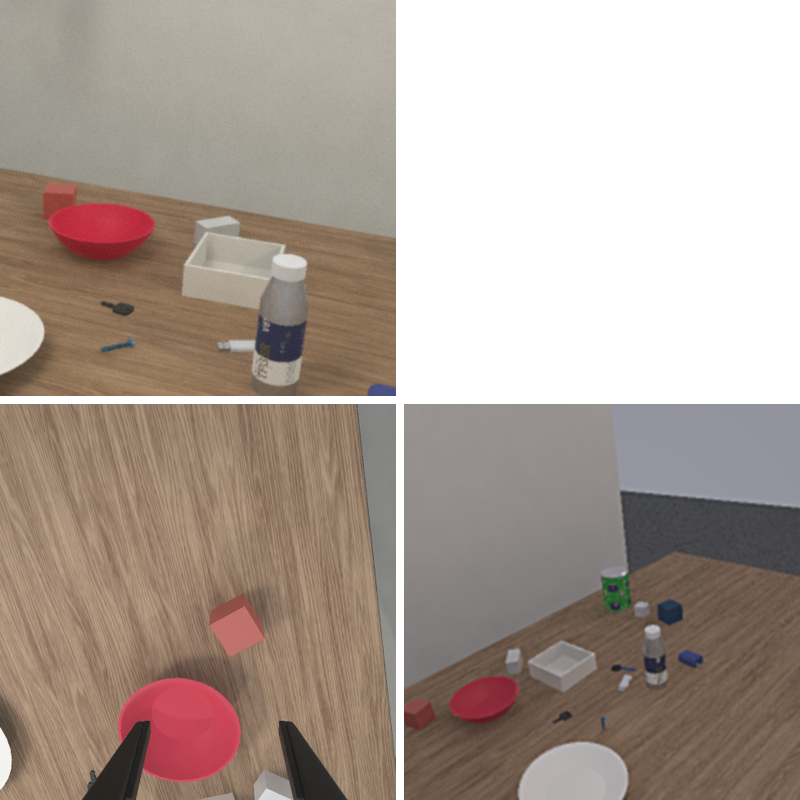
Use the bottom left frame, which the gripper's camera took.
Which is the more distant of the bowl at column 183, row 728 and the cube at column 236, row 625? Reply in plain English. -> It's the bowl.
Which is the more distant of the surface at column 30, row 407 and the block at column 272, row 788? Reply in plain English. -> It's the block at column 272, row 788.
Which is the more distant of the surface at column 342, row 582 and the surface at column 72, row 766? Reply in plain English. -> It's the surface at column 72, row 766.
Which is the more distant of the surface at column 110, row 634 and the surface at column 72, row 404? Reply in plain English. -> It's the surface at column 110, row 634.
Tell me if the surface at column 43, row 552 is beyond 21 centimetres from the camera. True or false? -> true
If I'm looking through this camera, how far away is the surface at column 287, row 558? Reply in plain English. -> 45.3 centimetres, roughly.
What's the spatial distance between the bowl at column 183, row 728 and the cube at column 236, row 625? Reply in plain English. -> I'd say 16.6 centimetres.
